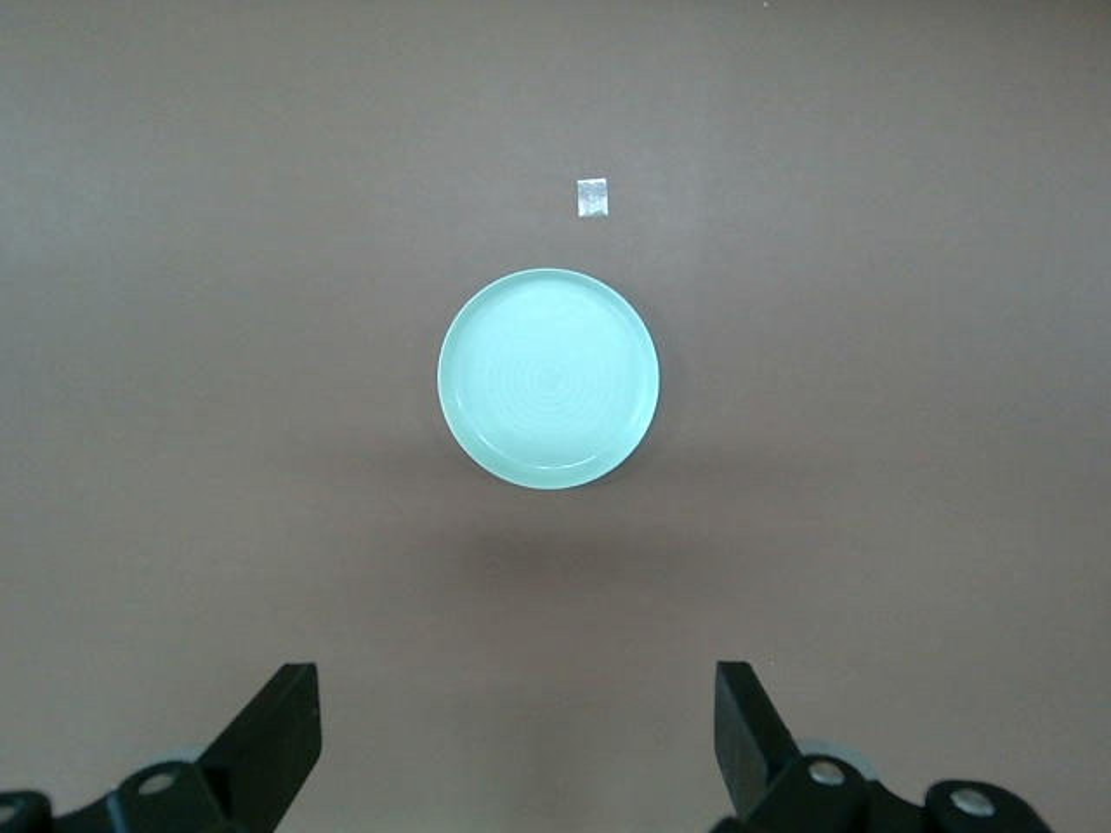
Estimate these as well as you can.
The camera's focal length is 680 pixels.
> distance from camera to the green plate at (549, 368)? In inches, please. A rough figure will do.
about 22 in
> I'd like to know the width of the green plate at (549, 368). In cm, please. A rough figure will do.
about 18 cm
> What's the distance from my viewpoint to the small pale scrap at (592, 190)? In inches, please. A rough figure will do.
about 21 in
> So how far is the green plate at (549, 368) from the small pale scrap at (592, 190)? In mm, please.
about 149 mm
